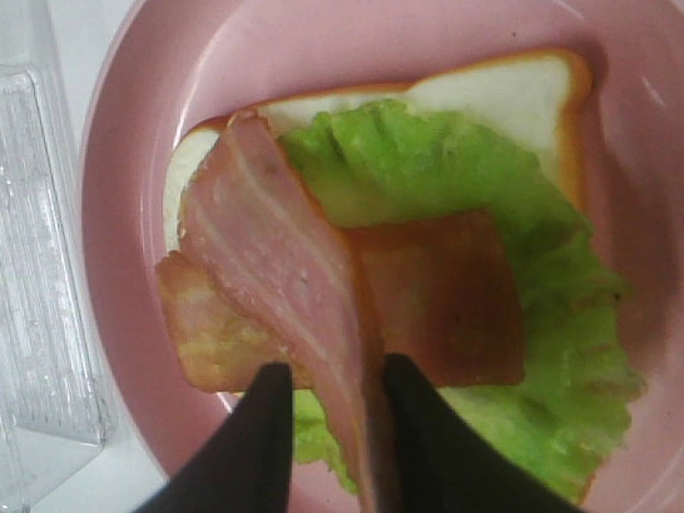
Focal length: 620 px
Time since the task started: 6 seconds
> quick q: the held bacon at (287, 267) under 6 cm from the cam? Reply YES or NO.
NO
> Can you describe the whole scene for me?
A pink plate sits on a pale surface with food being layered on it. Dark, blurry gripper fingers reach in from the bottom edge, and part of a clear plastic object is visible on the left.
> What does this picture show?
A dark gripper holds a strip of bacon over an open sandwich on a pink plate.
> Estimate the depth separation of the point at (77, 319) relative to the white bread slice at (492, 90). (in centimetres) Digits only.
13.6
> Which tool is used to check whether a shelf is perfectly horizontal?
A spirit level
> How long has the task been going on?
The task has been going on for 6 seconds.
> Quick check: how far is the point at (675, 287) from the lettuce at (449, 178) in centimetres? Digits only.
5.7
